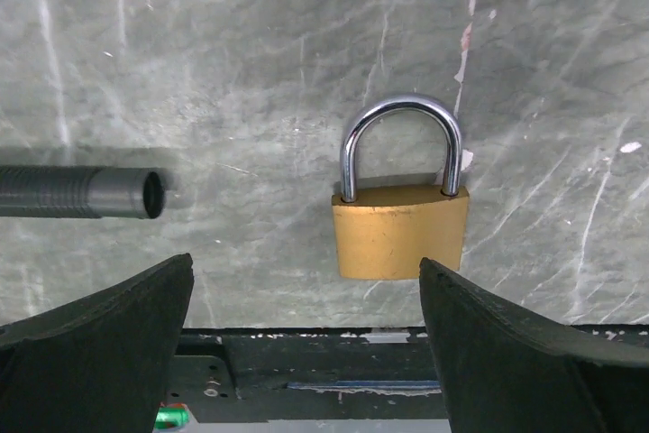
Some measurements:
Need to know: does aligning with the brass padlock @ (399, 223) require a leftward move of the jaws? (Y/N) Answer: N
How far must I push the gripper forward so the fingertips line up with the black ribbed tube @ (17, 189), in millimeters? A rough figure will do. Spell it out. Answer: Forty-three millimetres
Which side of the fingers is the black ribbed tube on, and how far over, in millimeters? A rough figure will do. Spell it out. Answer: Left one hundred thirty-eight millimetres
